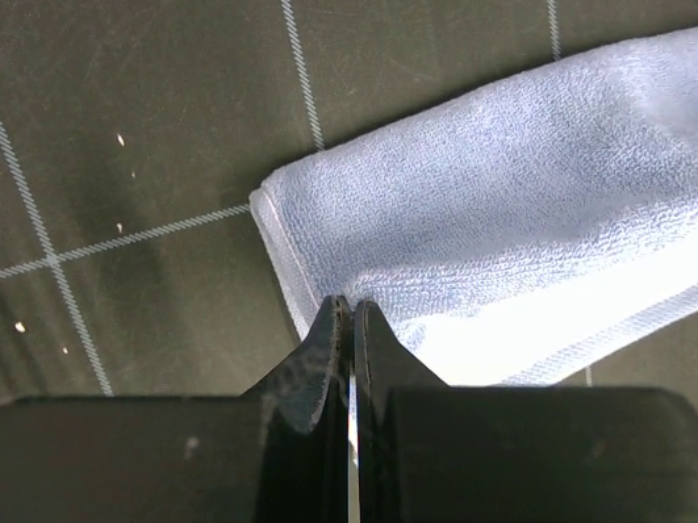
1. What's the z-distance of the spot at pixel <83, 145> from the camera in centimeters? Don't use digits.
eighteen centimetres
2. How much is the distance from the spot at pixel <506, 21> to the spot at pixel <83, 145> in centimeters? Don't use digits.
seventeen centimetres
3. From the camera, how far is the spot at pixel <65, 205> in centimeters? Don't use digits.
eighteen centimetres
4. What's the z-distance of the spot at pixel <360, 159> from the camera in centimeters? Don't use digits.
nineteen centimetres
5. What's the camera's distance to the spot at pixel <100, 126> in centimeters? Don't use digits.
eighteen centimetres
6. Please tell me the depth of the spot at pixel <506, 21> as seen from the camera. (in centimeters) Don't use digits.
twenty-one centimetres
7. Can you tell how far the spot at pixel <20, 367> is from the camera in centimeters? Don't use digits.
nineteen centimetres
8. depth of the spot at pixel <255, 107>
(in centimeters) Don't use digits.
nineteen centimetres
